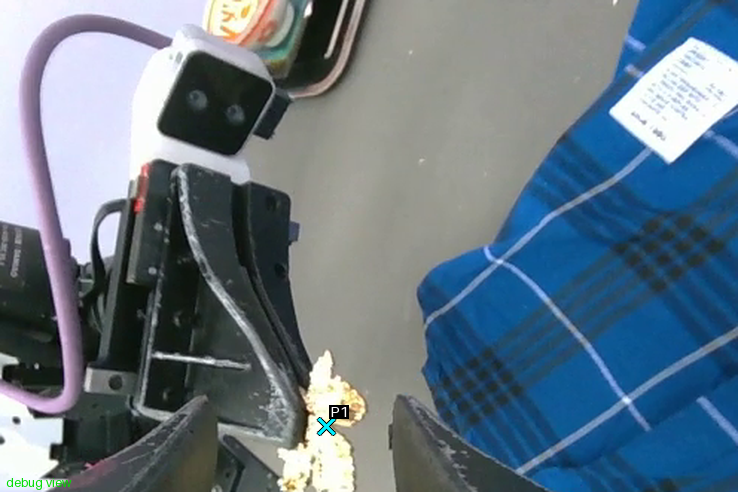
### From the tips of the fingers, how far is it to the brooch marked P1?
~0.9 inches

